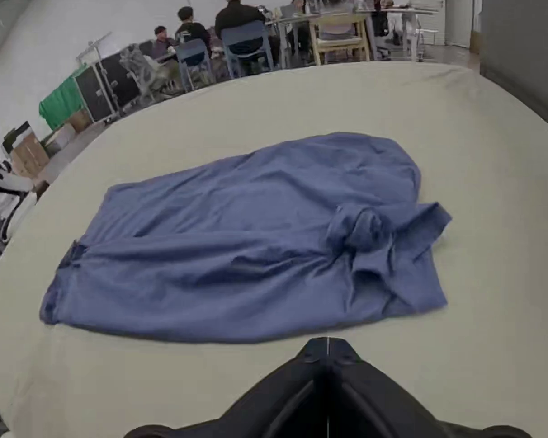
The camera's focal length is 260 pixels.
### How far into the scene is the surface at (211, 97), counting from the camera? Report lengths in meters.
About 1.001 m.

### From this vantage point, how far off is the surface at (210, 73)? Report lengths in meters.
About 3.098 m.

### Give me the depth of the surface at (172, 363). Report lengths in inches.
About 9.6 in.

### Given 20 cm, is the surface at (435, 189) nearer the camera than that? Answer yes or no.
No.

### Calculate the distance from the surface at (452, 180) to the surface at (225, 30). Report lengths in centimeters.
About 278.5 cm.

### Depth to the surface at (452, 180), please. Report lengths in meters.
About 0.322 m.

